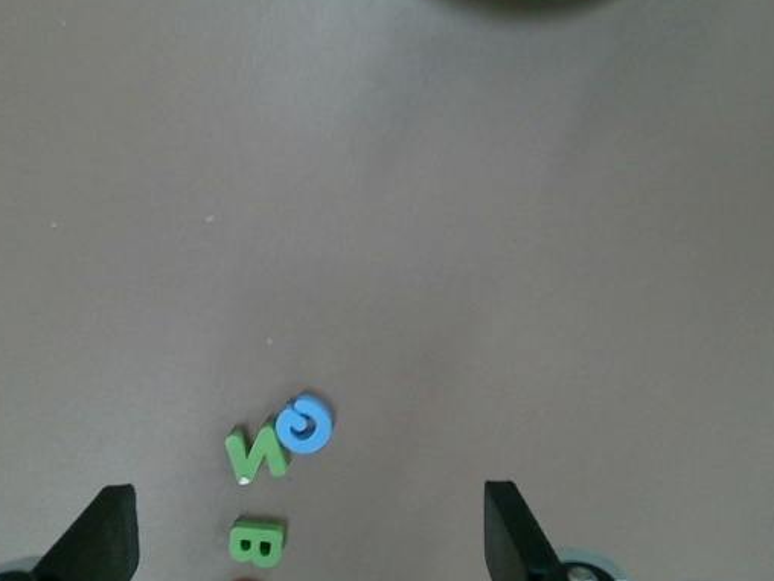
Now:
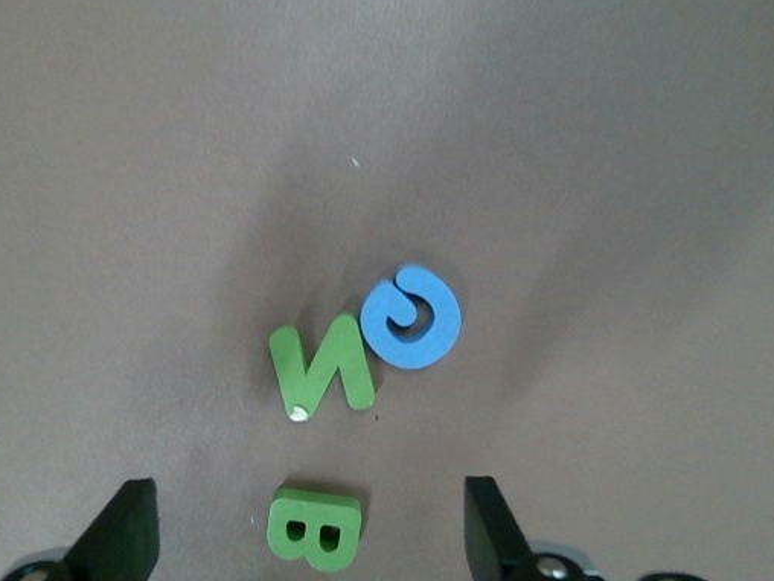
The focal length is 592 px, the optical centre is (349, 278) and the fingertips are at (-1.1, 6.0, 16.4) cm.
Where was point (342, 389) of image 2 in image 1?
[267, 466]
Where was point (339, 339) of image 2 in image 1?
[264, 438]
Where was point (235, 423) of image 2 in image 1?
[208, 485]
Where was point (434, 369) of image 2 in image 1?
[319, 454]
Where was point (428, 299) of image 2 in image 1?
[312, 416]
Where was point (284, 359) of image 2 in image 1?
[234, 450]
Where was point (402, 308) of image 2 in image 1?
[298, 422]
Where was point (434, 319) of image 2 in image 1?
[316, 427]
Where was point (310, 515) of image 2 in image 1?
[253, 536]
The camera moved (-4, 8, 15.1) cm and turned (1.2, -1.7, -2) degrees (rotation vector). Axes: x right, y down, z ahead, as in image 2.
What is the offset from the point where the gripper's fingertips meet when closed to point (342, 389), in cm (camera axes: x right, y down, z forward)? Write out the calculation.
In image 1: (267, 466)
Lens distortion: small
Without the rotation = (267, 466) rotated by (-1.2, 1.7, 2) degrees = (278, 476)
Shift in y = 476 - 389 = 87 px
Pixels from centre = 476 - 278 = 198 px
Depth = (focal length · move down - pixels from centre · move ahead) / shift = (592 · 8 - 198 · 15.1) / 87 = (4736 - 2989.8) / 87 = 1746.2 / 87 = 20.1 cm
Right of the camera = (x - centre x) · depth / focal length = (342 - 349) · 20.1 / 592 = -0.2 cm
Down from the camera = (y - centre y) · depth / focal length = (389 - 278) · 20.1 / 592 = 3.8 cm
From the fingertips = (right, down, depth) - fingertips = (-0.2, 3.8, 20.1) - (-1.1, 6.0, 16.4) = (0.9, -2.2, 3.7) cm
Would closing now pinch that exact spot? no
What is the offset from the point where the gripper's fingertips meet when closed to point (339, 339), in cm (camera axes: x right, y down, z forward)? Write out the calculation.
In image 1: (264, 438)
Lens distortion: small
Without the rotation = (264, 438) rotated by (-1.2, 1.7, 2) degrees = (276, 448)
Shift in y = 448 - 339 = 109 px
Pixels from centre = 448 - 278 = 170 px
Depth = (focal length · move down - pixels from centre · move ahead) / shift = (592 · 8 - 170 · 15.1) / 109 = (4736 - 2567) / 109 = 2169 / 109 = 19.9 cm
Right of the camera = (x - centre x) · depth / focal length = (339 - 349) · 19.9 / 592 = -0.3 cm
Down from the camera = (y - centre y) · depth / focal length = (339 - 278) · 19.9 / 592 = 2.1 cm
From the fingertips = (right, down, depth) - fingertips = (-0.3, 2.1, 19.9) - (-1.1, 6.0, 16.4) = (0.8, -3.9, 3.5) cm
Would closing now pinch that exact spot? no
